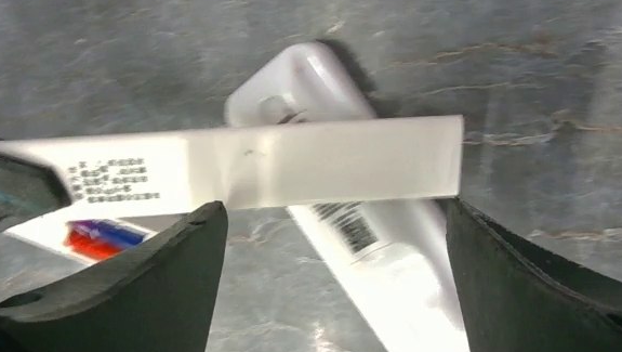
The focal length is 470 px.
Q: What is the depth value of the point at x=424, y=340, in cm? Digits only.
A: 17.5
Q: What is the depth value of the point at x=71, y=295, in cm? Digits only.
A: 7.9
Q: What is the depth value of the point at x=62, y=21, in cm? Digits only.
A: 22.0
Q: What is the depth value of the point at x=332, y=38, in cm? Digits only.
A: 17.4
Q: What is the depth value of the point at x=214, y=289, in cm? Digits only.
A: 13.9
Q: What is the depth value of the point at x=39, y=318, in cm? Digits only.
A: 6.3
